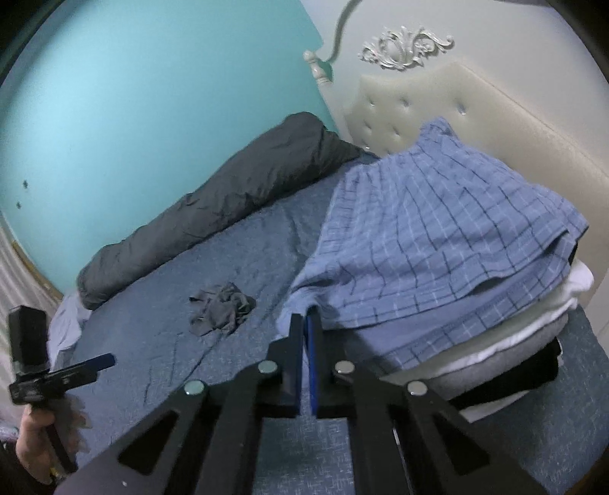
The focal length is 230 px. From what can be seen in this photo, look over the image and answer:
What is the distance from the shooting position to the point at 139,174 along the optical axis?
104.0 cm

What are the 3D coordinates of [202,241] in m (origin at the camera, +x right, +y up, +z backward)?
(-0.471, 0.095, -1.017)

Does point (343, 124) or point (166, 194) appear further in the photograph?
point (166, 194)

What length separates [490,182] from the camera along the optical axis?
12.0 centimetres

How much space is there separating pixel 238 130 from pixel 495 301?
124.8cm

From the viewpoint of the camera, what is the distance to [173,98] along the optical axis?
85.2 centimetres

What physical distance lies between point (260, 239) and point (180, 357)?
1.566ft

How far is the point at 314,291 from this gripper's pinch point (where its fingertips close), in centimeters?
3.3

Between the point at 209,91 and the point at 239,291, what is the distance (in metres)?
1.008

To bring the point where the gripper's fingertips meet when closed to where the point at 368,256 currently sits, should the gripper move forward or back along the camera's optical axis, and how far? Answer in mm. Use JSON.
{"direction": "forward", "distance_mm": 24}

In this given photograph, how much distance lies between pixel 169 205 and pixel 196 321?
90.5 centimetres

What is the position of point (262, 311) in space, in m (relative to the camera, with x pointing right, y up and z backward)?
(-0.104, -0.121, -0.561)

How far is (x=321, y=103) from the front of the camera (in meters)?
1.022

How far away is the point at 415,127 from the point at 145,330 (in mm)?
1087

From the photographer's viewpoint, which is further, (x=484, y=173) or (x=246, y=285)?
(x=246, y=285)

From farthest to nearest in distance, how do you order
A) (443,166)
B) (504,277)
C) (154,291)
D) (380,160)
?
1. (154,291)
2. (380,160)
3. (443,166)
4. (504,277)

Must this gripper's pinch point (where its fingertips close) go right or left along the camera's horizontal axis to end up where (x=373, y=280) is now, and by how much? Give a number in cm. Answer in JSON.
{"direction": "right", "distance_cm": 4.3}

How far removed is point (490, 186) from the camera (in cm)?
11.8

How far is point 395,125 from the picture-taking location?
56.2 centimetres

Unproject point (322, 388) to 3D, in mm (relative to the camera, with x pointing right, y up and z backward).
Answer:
(6, -43, -72)

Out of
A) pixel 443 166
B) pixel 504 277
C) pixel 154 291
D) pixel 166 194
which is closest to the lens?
pixel 504 277

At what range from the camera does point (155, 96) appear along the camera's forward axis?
81.4cm

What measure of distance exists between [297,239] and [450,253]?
61.4cm

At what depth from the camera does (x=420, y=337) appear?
112 mm

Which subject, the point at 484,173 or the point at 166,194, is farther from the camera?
the point at 166,194

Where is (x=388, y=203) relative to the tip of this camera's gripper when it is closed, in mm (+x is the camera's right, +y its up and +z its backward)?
(73, 88, -65)

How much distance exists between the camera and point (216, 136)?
1.032 meters
